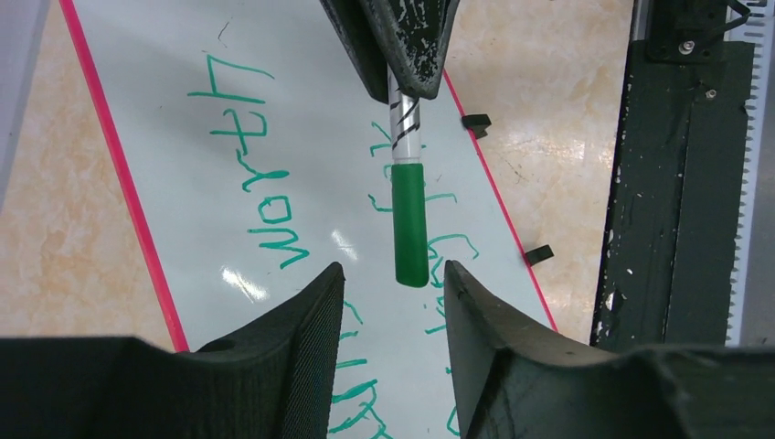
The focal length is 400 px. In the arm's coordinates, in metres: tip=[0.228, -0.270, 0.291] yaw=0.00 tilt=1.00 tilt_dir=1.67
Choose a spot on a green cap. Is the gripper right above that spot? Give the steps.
Green cap: pixel (410, 232)
Where the gripper would land: (394, 270)
Offset right in the image: about 0.008 m
Offset up in the image: about 0.013 m
Image right, in the arm's axes = (cos(yaw), sin(yaw)) = (cos(0.00), sin(0.00)) = (1.000, 0.000)
Image up, in the arm's axes = (-sin(yaw), cos(yaw)) = (0.000, 1.000)
Move = offset right * image right + offset up * image up = 0.008 * (1.000, 0.000) + 0.013 * (0.000, 1.000) = (0.008, 0.013) m
Goal = tip + move = (0.228, -0.270) + (0.008, 0.013) = (0.236, -0.257) m
Length of the move = sqrt(0.008^2 + 0.013^2) = 0.015 m
Lined up (within 0.02 m)? 0.015 < 0.02, so yes
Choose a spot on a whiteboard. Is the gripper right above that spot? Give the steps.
Whiteboard: pixel (243, 121)
Where the gripper would land: (394, 270)
Offset right in the image: about -0.115 m
Offset up in the image: about 0.098 m
Image right, in the arm's axes = (cos(yaw), sin(yaw)) = (cos(0.00), sin(0.00)) = (1.000, 0.000)
Image up, in the arm's axes = (-sin(yaw), cos(yaw)) = (0.000, 1.000)
Move = offset right * image right + offset up * image up = -0.115 * (1.000, 0.000) + 0.098 * (0.000, 1.000) = (-0.115, 0.098) m
Goal = tip + move = (0.228, -0.270) + (-0.115, 0.098) = (0.113, -0.172) m
Length of the move = sqrt((-0.115)^2 + 0.098^2) = 0.151 m
Lined up (within 0.02 m)? 0.151 >= 0.02, so no
